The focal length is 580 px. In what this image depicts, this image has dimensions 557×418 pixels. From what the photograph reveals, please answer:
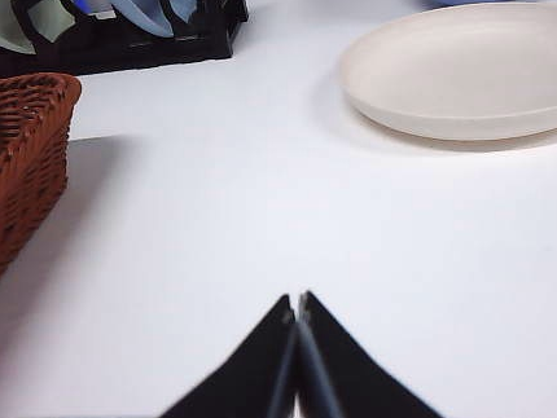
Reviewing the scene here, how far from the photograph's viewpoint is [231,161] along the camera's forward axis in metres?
0.40

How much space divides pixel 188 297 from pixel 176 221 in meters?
0.07

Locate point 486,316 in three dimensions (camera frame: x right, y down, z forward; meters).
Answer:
(0.089, 0.046, 0.250)

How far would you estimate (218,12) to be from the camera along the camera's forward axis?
548 millimetres

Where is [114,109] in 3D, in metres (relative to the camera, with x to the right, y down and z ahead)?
(-0.142, -0.087, 0.510)

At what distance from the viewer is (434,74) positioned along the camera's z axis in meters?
0.44

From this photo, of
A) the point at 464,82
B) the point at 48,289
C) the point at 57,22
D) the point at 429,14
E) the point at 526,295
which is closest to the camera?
the point at 526,295

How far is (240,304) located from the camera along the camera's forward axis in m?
0.28

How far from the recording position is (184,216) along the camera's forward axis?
1.165 feet

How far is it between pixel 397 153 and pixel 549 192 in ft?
0.32

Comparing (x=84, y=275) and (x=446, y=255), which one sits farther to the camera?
(x=84, y=275)

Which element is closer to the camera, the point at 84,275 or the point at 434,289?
the point at 434,289

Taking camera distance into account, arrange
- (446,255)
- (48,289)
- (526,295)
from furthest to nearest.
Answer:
(48,289) → (446,255) → (526,295)

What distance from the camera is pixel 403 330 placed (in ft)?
0.83

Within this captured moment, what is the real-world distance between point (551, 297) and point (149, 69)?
1.449 ft

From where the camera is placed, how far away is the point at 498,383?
223 mm

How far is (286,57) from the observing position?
539 mm

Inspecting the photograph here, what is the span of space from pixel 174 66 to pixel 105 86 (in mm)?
67

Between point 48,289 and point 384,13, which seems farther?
point 384,13

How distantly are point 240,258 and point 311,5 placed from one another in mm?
434

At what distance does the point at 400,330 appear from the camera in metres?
0.25

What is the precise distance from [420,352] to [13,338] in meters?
0.20

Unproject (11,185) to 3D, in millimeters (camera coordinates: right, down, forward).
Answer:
(-136, -12, 304)
